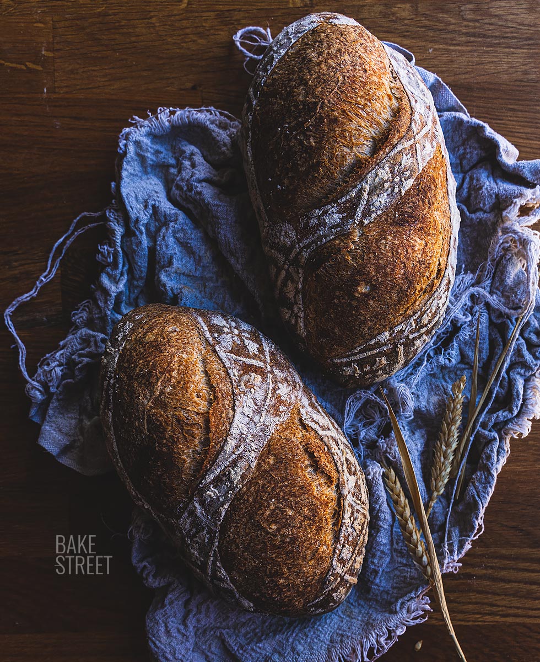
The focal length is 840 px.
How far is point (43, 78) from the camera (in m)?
0.640
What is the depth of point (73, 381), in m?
0.618
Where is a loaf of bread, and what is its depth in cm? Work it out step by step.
Location: (350, 195)
Endpoints: (320, 15), (381, 378)
Apparent span = sqrt((381 - 320)^2 + (378 - 15)^2) = 368 px
Actual span: about 23.6 cm
Depth = focal length * actual span / apparent span = 840 * 23.6 / 368 = 53.9 cm
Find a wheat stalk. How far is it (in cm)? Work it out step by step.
Location: (447, 443)
Endpoints: (428, 516), (461, 377)
Apparent span = sqrt((461 - 428)^2 + (516 - 377)^2) = 143 px
Actual span: about 10.0 cm
Depth = focal length * actual span / apparent span = 840 * 10.0 / 143 = 58.7 cm
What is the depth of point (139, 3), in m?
0.635
